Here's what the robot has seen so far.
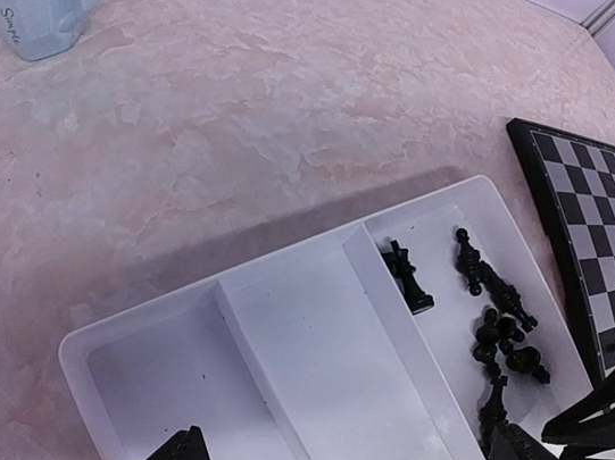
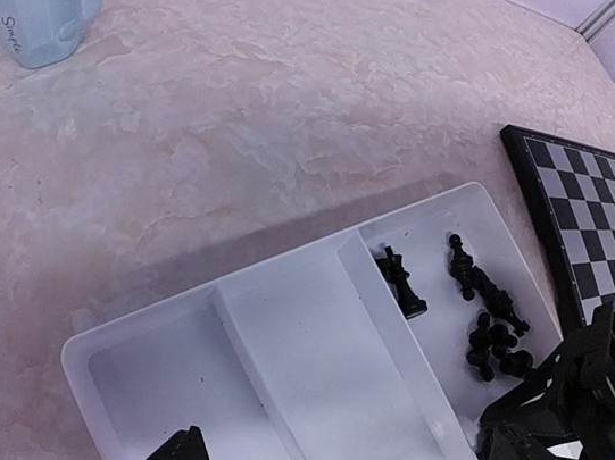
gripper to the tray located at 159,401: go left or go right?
left

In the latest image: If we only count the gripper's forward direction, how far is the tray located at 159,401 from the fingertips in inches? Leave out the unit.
2.6

